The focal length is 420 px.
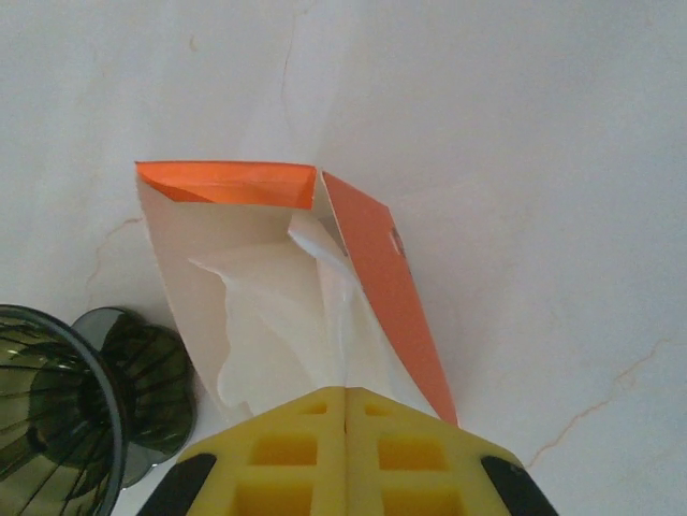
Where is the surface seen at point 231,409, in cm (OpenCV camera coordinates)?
(-3.3, 4.6, 12.8)

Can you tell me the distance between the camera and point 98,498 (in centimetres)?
16.7

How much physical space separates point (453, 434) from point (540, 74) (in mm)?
228

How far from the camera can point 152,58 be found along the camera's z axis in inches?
9.88

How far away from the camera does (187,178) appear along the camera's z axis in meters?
0.112

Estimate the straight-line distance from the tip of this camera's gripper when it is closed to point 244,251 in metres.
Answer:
0.062

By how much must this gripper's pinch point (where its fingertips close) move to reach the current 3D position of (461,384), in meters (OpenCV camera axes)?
(0.062, 0.034, 0.131)

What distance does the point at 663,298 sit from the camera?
219 mm

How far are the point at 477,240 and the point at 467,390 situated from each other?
0.081 meters

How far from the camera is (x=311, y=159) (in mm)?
239

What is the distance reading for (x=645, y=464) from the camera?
214 mm

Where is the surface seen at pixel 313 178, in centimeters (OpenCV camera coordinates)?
(-0.7, -1.9, 10.4)

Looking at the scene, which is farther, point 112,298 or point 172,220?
point 112,298

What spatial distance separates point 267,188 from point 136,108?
0.188 metres

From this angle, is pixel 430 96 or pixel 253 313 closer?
pixel 253 313

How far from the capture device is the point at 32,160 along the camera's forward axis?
0.829ft

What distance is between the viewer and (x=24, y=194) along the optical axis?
25.2cm

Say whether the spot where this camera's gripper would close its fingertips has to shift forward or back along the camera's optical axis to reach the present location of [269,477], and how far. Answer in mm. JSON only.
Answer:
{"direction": "back", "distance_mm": 36}

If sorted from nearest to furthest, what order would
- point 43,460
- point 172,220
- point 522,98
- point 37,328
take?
1. point 172,220
2. point 37,328
3. point 43,460
4. point 522,98

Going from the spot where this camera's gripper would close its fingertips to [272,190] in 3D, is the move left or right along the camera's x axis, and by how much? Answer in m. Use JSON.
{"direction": "left", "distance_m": 0.019}

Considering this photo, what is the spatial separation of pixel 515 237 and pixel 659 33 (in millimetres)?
136

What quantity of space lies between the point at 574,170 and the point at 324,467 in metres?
0.225

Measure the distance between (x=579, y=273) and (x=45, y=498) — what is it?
280mm

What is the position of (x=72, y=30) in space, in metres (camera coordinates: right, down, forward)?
(-0.165, -0.139, 0.256)

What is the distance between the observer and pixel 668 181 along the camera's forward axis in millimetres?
223

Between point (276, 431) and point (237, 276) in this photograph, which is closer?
point (276, 431)

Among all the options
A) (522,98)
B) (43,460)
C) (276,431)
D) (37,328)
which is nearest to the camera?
(276,431)
